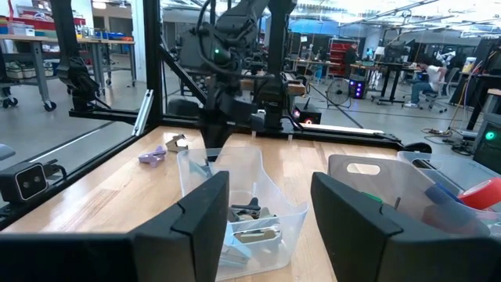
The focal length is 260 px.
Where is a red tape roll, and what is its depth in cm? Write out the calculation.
Position in the image: (481, 197)
Edges: (478, 184), (488, 207)
Size in the image = √((488 − 478)² + (207 − 184)²) = 25 px
Actual size ≈ 4.2 cm
Distance = focal length × actual size ÷ size in the image = 260 × 4.2 ÷ 25 = 43.7 cm
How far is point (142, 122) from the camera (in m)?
0.711
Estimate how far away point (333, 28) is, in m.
4.577
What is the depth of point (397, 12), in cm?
446.6
